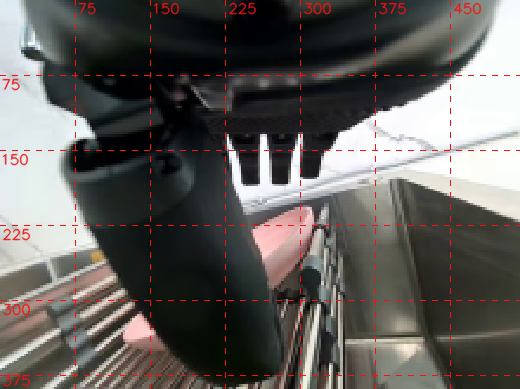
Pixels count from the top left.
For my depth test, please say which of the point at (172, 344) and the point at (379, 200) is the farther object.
The point at (379, 200)
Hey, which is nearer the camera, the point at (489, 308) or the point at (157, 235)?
The point at (157, 235)
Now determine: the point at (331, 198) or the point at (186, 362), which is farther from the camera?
The point at (331, 198)
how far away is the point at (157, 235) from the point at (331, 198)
26.0cm
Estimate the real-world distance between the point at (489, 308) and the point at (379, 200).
14.3cm
